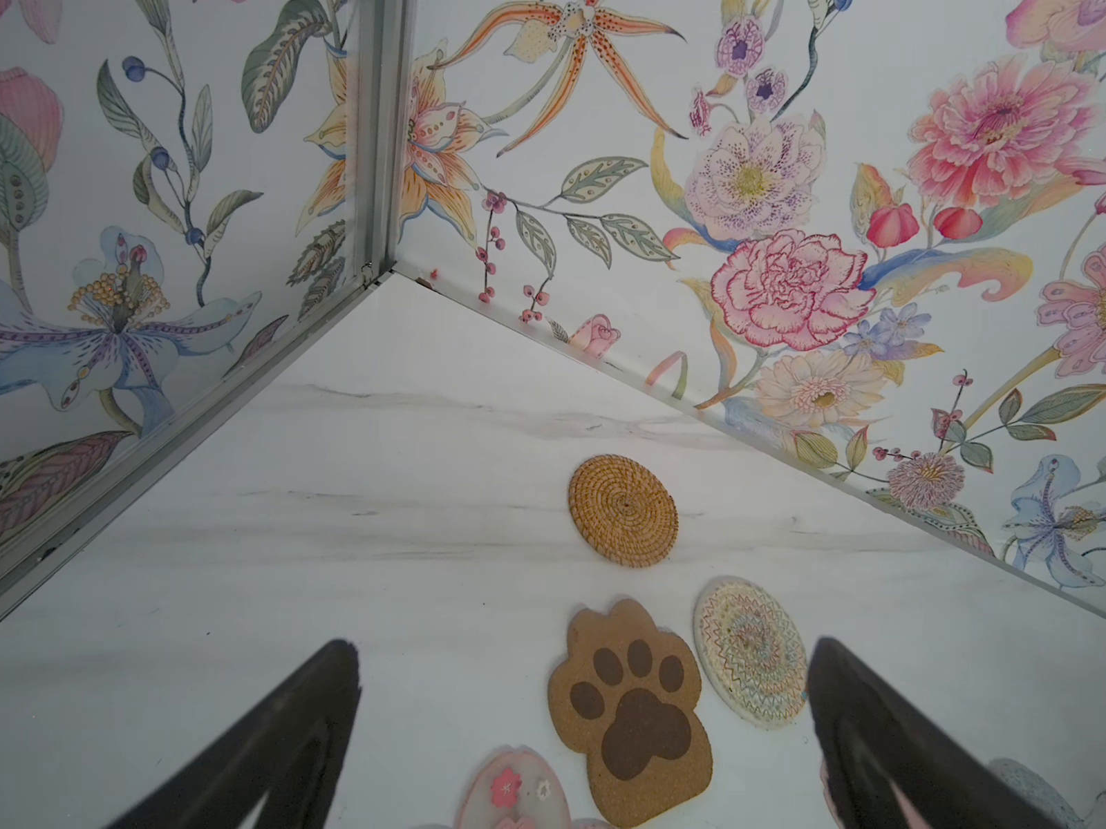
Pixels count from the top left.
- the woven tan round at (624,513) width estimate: 10.7 cm.
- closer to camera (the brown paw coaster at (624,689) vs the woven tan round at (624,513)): The brown paw coaster.
